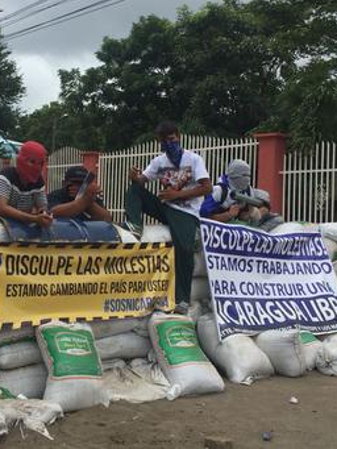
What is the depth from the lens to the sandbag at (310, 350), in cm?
541.8
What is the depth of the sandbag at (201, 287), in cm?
563.3
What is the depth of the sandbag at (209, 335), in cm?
528.1
